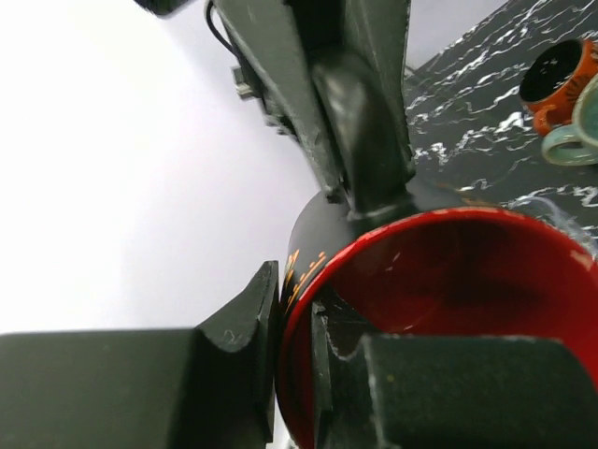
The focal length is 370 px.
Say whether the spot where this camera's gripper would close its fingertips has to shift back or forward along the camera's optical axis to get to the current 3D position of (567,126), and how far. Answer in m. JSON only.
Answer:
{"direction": "forward", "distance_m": 0.175}

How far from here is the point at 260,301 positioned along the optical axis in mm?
99

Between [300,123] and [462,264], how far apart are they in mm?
99

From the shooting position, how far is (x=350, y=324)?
3.34 inches

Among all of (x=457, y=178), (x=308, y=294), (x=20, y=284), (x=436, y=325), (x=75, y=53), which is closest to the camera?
(x=308, y=294)

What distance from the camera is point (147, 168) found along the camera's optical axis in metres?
0.693

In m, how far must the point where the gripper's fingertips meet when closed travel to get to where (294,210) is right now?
0.640

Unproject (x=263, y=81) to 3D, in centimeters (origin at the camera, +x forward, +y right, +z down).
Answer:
(11.5, -1.2, -4.6)

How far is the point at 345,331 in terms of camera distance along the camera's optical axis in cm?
7.9

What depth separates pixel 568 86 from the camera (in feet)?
1.180

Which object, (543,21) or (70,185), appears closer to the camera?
(543,21)

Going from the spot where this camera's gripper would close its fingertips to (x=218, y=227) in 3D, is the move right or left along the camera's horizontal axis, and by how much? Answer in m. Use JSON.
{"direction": "left", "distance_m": 0.162}

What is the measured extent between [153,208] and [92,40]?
0.332 meters

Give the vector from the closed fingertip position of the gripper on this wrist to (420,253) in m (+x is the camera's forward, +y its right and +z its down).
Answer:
(0.014, 0.056, -0.008)

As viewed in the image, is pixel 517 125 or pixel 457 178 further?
pixel 457 178

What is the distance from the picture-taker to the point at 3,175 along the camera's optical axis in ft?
2.006

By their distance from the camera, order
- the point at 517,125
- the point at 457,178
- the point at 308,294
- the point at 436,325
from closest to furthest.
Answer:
the point at 308,294
the point at 436,325
the point at 517,125
the point at 457,178

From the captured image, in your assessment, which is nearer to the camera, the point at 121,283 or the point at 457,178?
the point at 457,178

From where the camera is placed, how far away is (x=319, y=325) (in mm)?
87

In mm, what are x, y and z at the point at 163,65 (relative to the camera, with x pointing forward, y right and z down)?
(717, -271, -321)

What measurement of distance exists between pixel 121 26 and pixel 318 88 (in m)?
0.762

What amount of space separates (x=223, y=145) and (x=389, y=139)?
26.80 inches

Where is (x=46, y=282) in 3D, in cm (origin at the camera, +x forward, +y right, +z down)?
(62.2, -43.9, 9.3)

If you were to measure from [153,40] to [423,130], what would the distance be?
55.8 centimetres

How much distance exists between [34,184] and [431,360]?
2.510 feet

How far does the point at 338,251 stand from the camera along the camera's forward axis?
4.00 inches

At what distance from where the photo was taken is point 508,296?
0.460ft
